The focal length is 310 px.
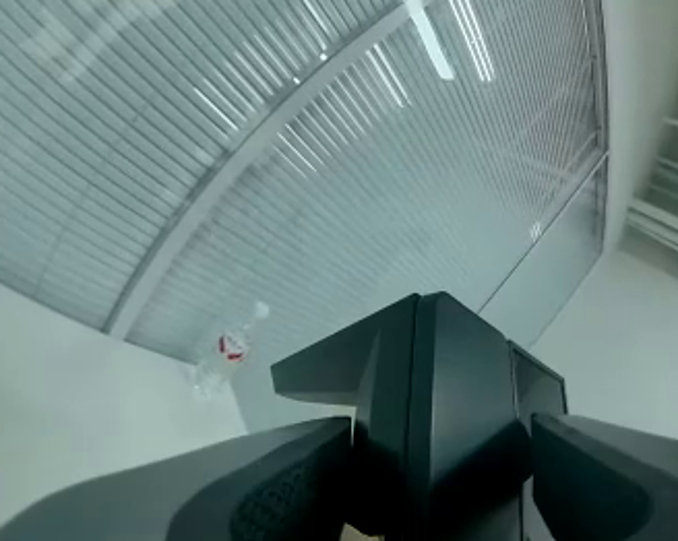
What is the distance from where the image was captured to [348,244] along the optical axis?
779 mm

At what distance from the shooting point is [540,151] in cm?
92.8

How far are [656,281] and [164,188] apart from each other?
2.953 meters

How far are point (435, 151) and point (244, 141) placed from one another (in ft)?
1.524

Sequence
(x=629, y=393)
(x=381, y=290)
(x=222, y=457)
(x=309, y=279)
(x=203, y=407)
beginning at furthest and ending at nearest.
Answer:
(x=629, y=393)
(x=381, y=290)
(x=309, y=279)
(x=203, y=407)
(x=222, y=457)

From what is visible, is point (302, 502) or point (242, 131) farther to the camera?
point (242, 131)

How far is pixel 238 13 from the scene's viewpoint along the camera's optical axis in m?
0.439

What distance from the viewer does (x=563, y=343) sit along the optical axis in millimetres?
1813

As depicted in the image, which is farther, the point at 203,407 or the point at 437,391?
the point at 203,407

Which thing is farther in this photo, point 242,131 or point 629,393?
point 629,393

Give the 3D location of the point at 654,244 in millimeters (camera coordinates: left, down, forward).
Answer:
(-2587, -226, 1737)

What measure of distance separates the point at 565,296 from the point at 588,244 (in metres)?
0.427

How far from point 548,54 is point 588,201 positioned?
3.177 feet

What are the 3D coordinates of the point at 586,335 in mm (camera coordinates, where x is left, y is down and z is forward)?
(-1743, 495, 1751)

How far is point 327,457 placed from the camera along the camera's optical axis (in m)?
0.095

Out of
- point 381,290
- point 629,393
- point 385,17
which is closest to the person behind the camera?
point 385,17

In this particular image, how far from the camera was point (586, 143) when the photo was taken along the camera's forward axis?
1044 mm

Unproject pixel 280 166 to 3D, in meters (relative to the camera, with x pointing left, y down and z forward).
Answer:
(0.120, -0.202, 0.614)

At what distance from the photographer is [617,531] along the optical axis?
0.044 meters

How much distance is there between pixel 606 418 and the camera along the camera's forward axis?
4.716ft

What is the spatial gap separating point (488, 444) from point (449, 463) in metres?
0.018

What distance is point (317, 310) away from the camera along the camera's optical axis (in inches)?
33.12

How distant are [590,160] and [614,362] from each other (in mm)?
1478
